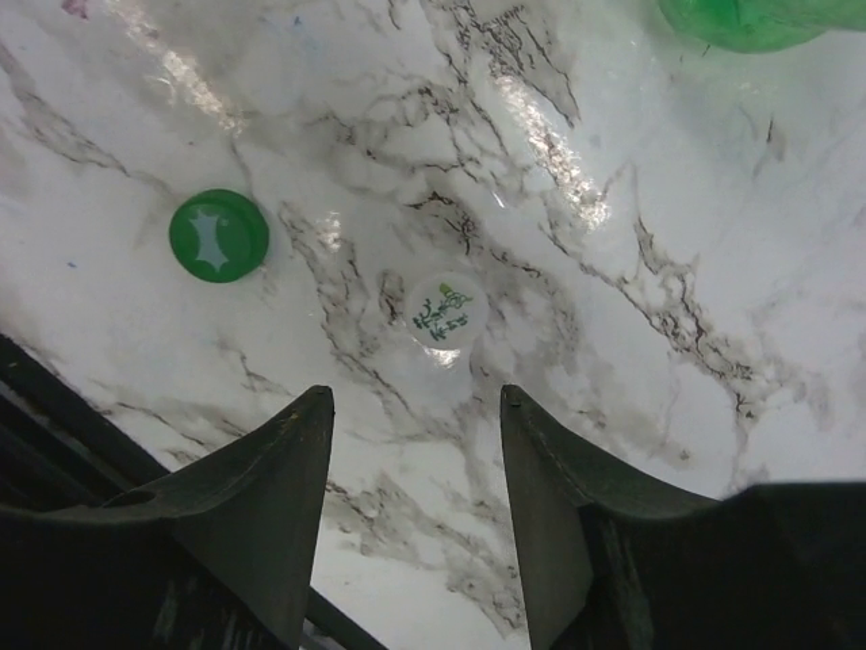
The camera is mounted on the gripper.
### Where should a text box go to avoid covering the green bottle at [740, 26], right or left?
left

### To measure how far the green bottle at [740, 26] is from the gripper, holding the tape's zero end at the green bottle at [740, 26], which way would the tape run as seen from the camera, right or left?
left

### If both were the same real size, which would look bigger in the photo: the white cap at [447, 305] or the green bottle at [740, 26]?
the green bottle

### Which of the white cap at [447, 305] or the green bottle at [740, 26] could a straight wire from the camera reach only using the longer length?
the white cap

